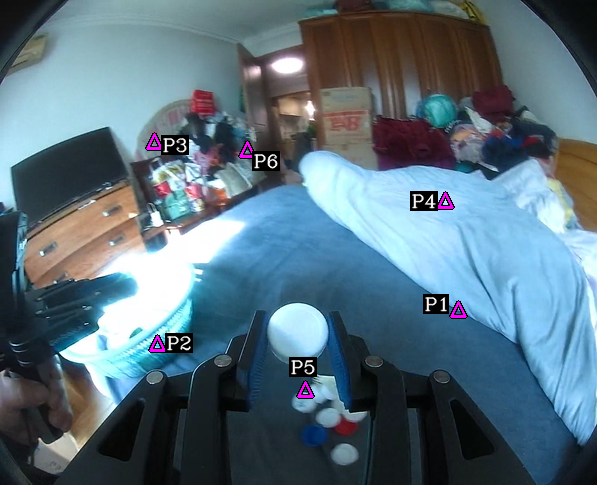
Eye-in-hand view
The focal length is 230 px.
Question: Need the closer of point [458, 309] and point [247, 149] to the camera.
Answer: Point [458, 309].

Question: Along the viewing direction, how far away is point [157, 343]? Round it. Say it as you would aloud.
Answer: Twenty-eight centimetres.

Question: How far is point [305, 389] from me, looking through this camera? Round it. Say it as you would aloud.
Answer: Twenty-nine centimetres.

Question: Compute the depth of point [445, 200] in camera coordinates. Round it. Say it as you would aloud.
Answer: Seventy-five centimetres.

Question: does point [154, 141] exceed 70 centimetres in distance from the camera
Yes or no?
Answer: Yes.

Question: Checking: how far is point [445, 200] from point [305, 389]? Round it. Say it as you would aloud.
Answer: Eighty-seven centimetres.

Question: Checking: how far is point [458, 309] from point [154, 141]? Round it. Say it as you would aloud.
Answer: Two hundred three centimetres.

